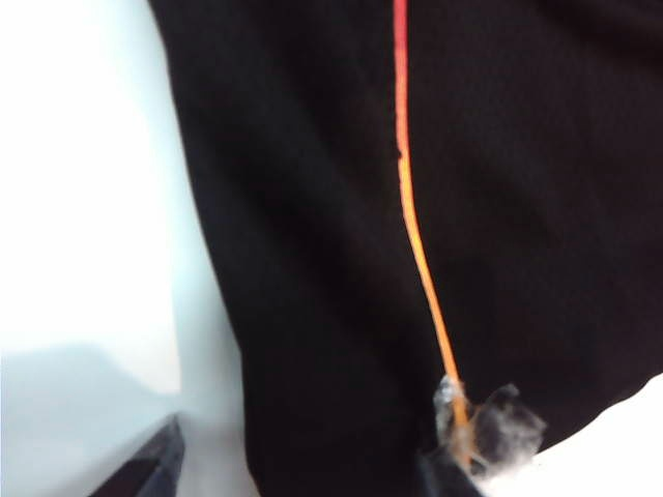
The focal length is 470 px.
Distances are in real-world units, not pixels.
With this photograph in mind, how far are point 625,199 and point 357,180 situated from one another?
8.2cm

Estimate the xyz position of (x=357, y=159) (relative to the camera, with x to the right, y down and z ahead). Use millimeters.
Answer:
(4, -20, 105)

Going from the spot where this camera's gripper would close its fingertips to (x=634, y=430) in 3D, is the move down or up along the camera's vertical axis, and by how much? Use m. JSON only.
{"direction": "down", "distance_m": 0.027}

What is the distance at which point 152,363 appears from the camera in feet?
0.338

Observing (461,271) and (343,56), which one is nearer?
(343,56)

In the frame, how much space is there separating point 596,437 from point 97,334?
0.525 feet

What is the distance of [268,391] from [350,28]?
0.082m

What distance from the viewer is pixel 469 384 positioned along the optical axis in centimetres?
13.1

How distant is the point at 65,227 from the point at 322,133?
0.178 ft

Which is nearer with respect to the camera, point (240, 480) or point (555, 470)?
point (240, 480)

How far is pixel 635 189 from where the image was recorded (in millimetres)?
134

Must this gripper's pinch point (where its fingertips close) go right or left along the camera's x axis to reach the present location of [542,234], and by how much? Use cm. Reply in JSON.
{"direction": "right", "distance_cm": 6.3}

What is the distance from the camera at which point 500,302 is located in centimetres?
12.7

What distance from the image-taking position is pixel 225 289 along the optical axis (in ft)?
0.339

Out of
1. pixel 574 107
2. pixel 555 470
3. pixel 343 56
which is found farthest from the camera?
pixel 555 470

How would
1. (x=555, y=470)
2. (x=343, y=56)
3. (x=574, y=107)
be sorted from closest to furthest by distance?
(x=343, y=56) < (x=574, y=107) < (x=555, y=470)

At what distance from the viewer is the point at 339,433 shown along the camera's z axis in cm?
11.7

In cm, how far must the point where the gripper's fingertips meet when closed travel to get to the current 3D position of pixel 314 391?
1.8

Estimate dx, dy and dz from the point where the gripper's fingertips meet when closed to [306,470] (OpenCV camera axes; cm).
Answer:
(0.1, 1.7, 2.3)

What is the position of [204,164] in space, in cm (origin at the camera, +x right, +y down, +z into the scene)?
(-2.8, -1.8, 9.7)

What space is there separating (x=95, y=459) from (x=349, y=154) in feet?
0.285

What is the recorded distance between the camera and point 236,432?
114mm

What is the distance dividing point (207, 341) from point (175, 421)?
0.018m

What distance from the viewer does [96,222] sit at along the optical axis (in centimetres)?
9.3

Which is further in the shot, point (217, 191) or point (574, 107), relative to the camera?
point (574, 107)

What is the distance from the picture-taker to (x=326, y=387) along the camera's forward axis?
113 mm

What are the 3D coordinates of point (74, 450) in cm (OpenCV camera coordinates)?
(-5.7, 4.3, 10.1)
